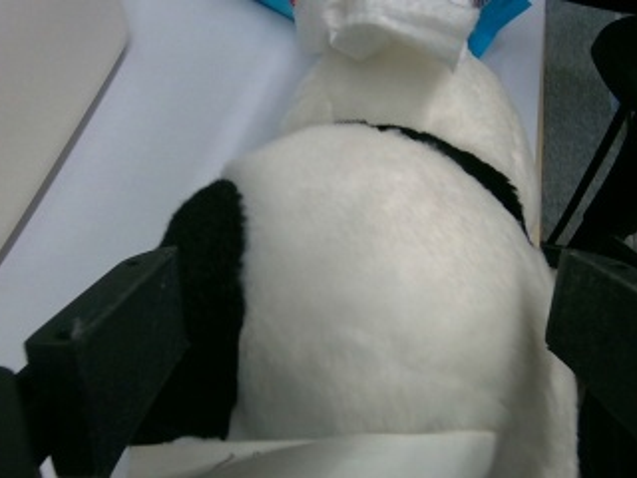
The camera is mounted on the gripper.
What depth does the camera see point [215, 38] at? Approximately 13 inches.
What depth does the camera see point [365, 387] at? Approximately 4 inches.
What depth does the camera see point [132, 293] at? Approximately 3 inches.
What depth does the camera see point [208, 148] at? Approximately 12 inches.
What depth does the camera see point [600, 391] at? Approximately 3 inches.
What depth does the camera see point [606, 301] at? Approximately 3 inches.
